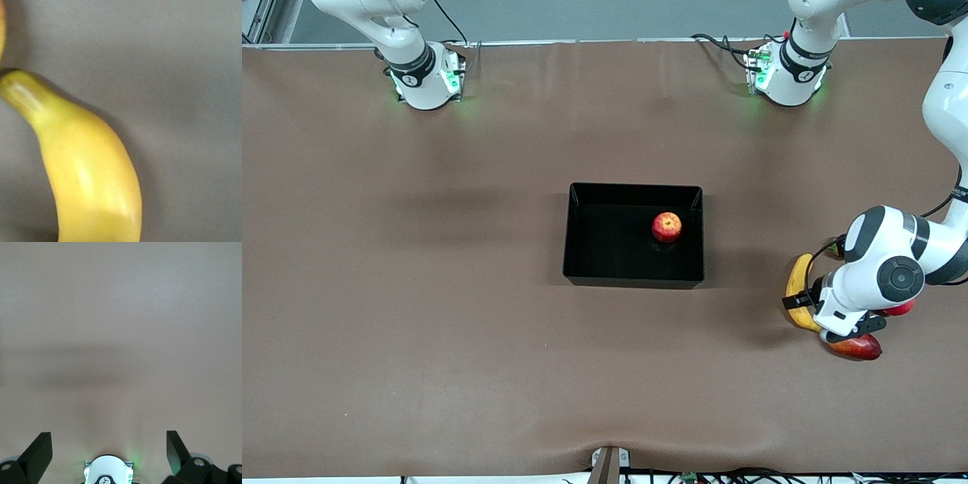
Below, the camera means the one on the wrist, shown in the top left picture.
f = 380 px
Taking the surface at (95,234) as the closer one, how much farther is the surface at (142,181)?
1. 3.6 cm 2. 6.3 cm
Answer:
1
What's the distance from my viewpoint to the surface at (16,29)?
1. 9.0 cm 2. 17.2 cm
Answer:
2
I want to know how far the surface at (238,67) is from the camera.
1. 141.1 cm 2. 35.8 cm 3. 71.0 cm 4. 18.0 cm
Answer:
4
